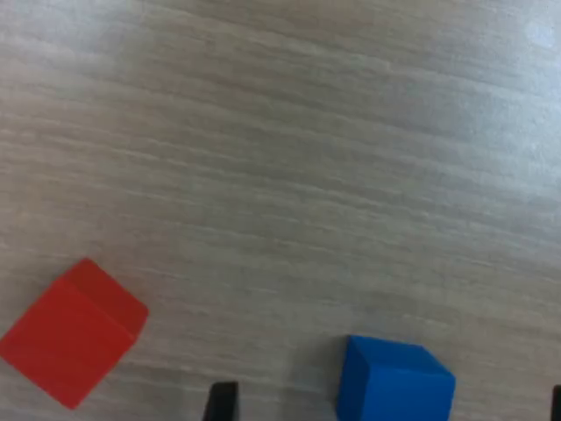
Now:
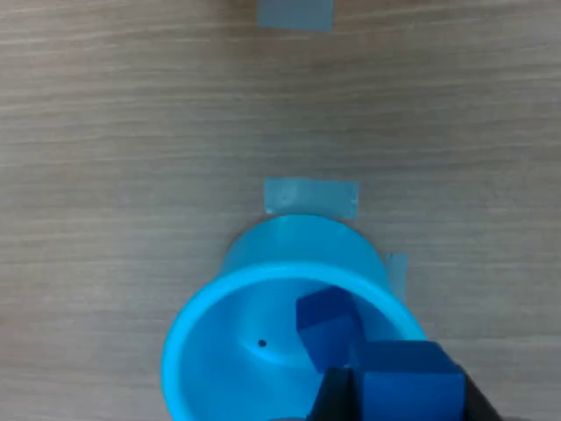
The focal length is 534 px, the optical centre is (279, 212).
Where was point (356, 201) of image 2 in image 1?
out of view
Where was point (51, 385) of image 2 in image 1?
out of view
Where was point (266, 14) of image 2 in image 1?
out of view
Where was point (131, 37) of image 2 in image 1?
out of view
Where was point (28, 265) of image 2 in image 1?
out of view
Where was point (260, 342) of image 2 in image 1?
out of view
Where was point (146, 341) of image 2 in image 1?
out of view
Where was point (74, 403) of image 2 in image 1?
out of view
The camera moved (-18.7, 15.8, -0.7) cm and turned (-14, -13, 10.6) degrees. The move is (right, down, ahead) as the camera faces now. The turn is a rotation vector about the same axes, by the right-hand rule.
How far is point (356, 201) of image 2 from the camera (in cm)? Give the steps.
In image 1: out of view, so can't triangulate
Depth: about 24.9 cm
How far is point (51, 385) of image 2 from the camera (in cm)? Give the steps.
In image 1: out of view, so can't triangulate
Depth: about 29.9 cm
